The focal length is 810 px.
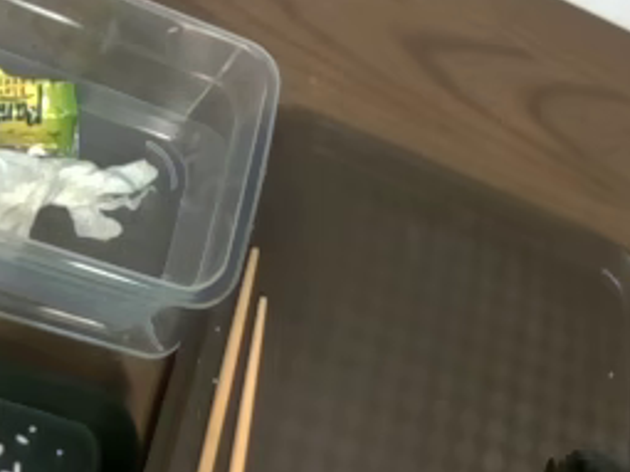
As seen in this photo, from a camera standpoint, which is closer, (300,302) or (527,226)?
(300,302)

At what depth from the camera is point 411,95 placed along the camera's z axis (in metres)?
0.543

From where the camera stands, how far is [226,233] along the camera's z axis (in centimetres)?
34.0

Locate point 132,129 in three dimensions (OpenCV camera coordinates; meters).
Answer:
(-0.103, -0.060, 0.441)

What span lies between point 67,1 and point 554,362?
0.353 meters

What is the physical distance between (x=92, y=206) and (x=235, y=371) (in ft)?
0.375

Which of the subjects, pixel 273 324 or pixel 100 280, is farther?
pixel 273 324

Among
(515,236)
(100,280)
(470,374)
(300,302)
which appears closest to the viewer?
(100,280)

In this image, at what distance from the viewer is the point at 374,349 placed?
463 millimetres

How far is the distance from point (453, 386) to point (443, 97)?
7.67 inches

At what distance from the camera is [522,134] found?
0.572 m

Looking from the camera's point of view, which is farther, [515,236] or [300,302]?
[515,236]

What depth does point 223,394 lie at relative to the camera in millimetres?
412

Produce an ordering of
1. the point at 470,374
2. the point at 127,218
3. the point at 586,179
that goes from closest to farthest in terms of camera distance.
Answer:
the point at 127,218, the point at 470,374, the point at 586,179

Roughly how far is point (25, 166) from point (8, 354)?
0.092 m

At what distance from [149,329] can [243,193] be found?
0.343 ft

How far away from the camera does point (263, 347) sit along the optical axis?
43.4 cm

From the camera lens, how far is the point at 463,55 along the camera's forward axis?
1.891 ft

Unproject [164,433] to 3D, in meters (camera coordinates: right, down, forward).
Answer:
(-0.075, 0.098, 0.394)

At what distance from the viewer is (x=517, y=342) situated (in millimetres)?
508

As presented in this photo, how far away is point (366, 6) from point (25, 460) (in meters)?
0.367

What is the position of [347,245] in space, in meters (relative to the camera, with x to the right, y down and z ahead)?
(0.017, 0.006, 0.479)

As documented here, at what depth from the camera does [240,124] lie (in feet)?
1.247
